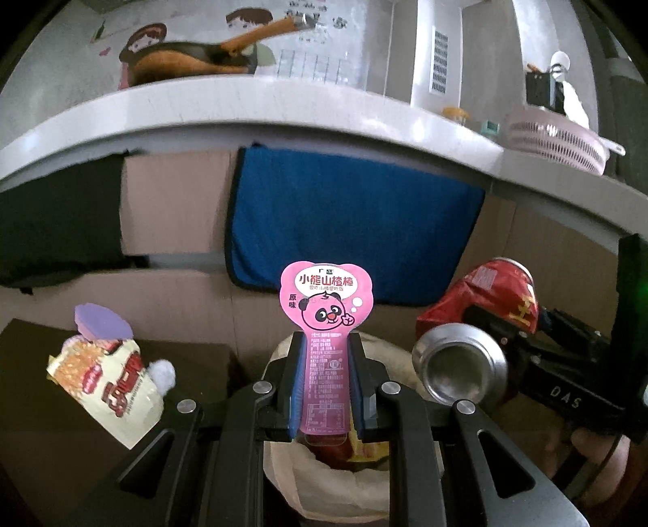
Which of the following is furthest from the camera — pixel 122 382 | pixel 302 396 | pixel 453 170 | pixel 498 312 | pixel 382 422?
pixel 453 170

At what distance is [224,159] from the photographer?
0.243 metres

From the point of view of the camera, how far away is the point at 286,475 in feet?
0.550

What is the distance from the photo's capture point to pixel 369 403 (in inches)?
2.86

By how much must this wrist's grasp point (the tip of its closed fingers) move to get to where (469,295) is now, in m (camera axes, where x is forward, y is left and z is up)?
(0.023, -0.102, 0.020)

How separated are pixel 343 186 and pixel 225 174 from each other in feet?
0.459

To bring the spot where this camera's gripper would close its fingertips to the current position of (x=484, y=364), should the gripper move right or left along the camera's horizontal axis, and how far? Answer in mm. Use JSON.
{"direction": "right", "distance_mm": 80}

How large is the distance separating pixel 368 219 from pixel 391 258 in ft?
0.230

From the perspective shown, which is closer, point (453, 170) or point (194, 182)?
point (194, 182)

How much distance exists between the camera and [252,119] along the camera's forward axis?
0.210 metres

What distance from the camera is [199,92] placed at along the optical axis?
179 mm

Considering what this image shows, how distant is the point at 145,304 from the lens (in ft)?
0.956

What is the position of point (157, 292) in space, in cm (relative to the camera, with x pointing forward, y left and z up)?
(29.0, 23.2, -2.6)

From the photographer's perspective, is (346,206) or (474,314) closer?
(474,314)

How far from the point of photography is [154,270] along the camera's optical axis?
282mm

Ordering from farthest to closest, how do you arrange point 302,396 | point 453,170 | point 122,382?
point 453,170 → point 122,382 → point 302,396

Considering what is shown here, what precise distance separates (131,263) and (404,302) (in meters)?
0.427

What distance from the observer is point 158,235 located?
25.9 centimetres

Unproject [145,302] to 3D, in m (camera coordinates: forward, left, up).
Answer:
(0.290, 0.258, -0.042)

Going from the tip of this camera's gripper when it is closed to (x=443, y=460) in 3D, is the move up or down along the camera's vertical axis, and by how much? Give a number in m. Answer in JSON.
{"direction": "down", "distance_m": 0.025}

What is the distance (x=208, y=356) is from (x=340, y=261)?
0.763ft

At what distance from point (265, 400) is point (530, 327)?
16.6cm

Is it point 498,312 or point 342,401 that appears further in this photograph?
point 498,312

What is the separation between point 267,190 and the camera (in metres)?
0.266

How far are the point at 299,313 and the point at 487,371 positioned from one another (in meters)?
0.103

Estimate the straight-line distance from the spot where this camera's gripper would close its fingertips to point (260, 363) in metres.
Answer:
0.298

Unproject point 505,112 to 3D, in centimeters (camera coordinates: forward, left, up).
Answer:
(43.8, -49.4, 44.0)
